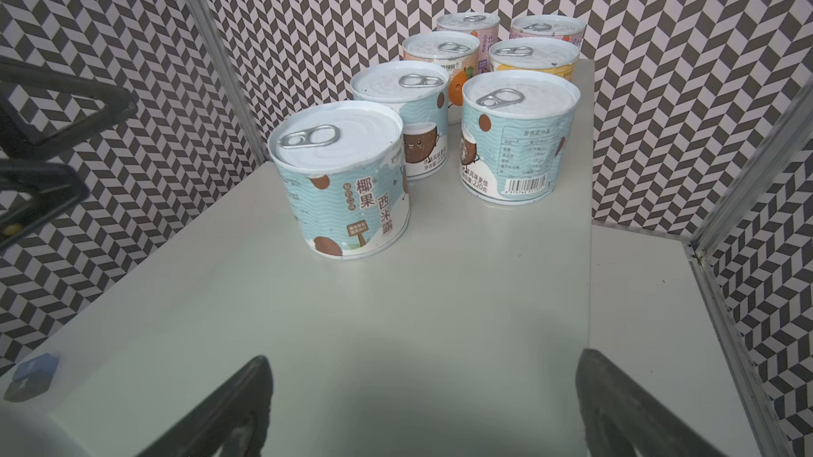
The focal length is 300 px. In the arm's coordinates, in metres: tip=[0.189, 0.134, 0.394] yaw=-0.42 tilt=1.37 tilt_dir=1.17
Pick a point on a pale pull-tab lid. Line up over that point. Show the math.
Pale pull-tab lid: pixel (300, 138)
Spot straight below the gripper: (421, 424)
Offset right in the image ≈ -0.062 m
Offset up in the image ≈ 0.115 m
Image right, in the arm's axes = (cos(yaw), sin(yaw)) = (cos(-0.42), sin(-0.42)) = (0.913, -0.408)
Image up, in the arm's axes = (-sin(yaw), cos(yaw)) = (0.408, 0.913)
Move = offset right * image right + offset up * image up = -0.062 * (0.913, -0.408) + 0.115 * (0.408, 0.913) = (-0.010, 0.130) m
Target = tip + move = (0.189, 0.134) + (-0.010, 0.130) = (0.179, 0.264) m
Distance to move = sqrt((-0.010)^2 + 0.130^2) = 0.130 m
Already lined up (within 0.02 m)? 0.130 >= 0.02, so no
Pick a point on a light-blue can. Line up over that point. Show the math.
Light-blue can: pixel (336, 148)
Spot straight below the gripper: (421, 424)
Offset right in the image ≈ -0.039 m
Offset up in the image ≈ 0.102 m
Image right, in the arm's axes = (cos(yaw), sin(yaw)) = (cos(-0.42), sin(-0.42)) = (0.913, -0.408)
Image up, in the arm's axes = (-sin(yaw), cos(yaw)) = (0.408, 0.913)
Move = offset right * image right + offset up * image up = -0.039 * (0.913, -0.408) + 0.102 * (0.408, 0.913) = (0.006, 0.109) m
Target = tip + move = (0.189, 0.134) + (0.006, 0.109) = (0.195, 0.243) m
Distance to move = sqrt(0.006^2 + 0.109^2) = 0.109 m
Already lined up (within 0.02 m)? 0.109 >= 0.02, so no
